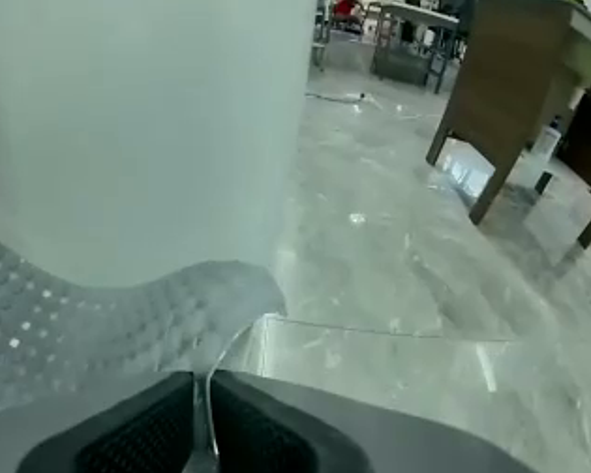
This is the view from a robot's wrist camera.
Query: What's the distance to the spot at <134, 47> from the camera position in cm? Number only.
Result: 17.7
Query: What distance separates the spot at <462, 211> from the camera in cm? Number only.
Result: 104.2
Query: What's the z-distance of the spot at <417, 406> from the camera in cm? Number only.
Result: 48.5
Query: Let me know the depth of the spot at <301, 365>. In cm, please. Number only.
Result: 50.0
Query: Which sits in front relative to the camera, the spot at <301, 222> or the spot at <299, 47>?
Result: spot at <299, 47>
